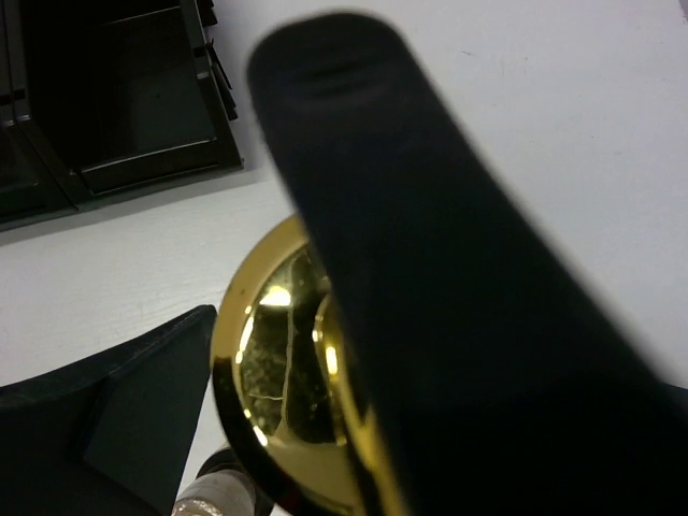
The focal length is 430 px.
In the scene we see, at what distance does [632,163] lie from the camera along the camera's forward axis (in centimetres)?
31.3

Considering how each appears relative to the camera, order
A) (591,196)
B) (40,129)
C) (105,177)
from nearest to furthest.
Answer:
(40,129) → (105,177) → (591,196)

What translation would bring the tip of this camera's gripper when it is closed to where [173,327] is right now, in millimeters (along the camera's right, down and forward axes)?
(-47, -1, -29)

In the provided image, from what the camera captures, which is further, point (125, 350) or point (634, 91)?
point (634, 91)

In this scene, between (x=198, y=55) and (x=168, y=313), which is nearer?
(x=198, y=55)

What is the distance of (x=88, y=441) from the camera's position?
0.077 meters

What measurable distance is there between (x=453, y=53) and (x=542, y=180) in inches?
4.89

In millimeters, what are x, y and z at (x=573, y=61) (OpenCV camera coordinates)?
(185, -154, 332)

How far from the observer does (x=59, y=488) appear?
0.071 meters

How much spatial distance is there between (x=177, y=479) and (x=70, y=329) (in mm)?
239

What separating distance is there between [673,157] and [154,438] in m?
0.381

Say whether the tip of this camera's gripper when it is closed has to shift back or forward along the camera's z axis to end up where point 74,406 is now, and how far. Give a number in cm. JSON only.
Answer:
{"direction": "back", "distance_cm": 7.6}

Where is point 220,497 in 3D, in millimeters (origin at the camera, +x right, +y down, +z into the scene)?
(-41, 83, 144)

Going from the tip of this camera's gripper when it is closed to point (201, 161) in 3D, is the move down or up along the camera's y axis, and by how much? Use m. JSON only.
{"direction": "up", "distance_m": 0.085}

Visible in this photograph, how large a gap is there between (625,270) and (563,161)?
9.0cm

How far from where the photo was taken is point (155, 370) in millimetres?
103

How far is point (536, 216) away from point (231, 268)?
8.89 inches

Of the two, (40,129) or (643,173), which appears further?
(643,173)

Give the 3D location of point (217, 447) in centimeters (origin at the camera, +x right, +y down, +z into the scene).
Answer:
(-8.3, 12.9, 28.4)

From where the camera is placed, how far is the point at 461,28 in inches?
13.46

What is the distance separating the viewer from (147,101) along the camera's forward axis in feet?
1.103

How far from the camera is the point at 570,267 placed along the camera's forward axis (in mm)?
300

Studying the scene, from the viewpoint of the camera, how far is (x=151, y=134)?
33.0 cm

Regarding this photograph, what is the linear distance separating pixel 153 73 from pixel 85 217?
128mm

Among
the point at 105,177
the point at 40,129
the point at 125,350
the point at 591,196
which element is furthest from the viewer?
the point at 591,196

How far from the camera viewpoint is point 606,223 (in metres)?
0.305

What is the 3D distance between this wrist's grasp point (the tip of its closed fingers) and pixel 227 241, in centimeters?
18.6
